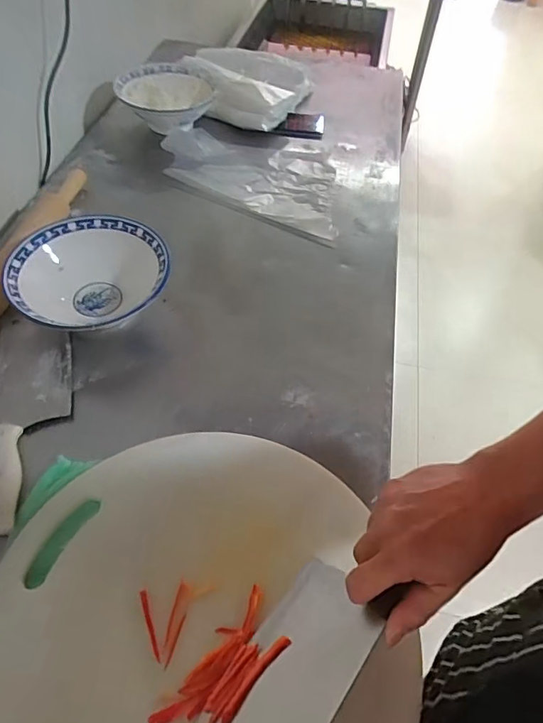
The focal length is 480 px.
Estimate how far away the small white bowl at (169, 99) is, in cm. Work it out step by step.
Edges: (114, 92), (213, 92)
True size: about 19.1 cm
Size in the image = 213 - 114 = 99 px
Depth = focal length * true size / size in the image = 480 * 19.1 / 99 = 92.6 cm
